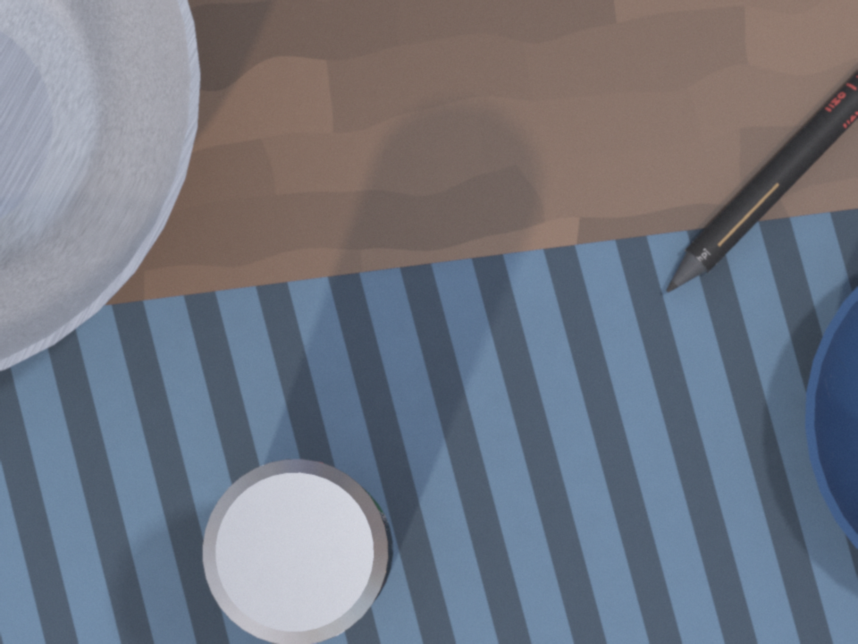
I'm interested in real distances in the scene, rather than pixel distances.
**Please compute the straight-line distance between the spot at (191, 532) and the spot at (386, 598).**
About 7.0 cm apart.

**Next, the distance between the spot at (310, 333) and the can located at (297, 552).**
It comes to 15.3 cm.

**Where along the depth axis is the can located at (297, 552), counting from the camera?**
66.8 cm or so.

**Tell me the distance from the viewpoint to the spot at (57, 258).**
Maybe 79.3 cm.

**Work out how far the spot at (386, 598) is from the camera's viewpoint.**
It's 80.0 cm away.

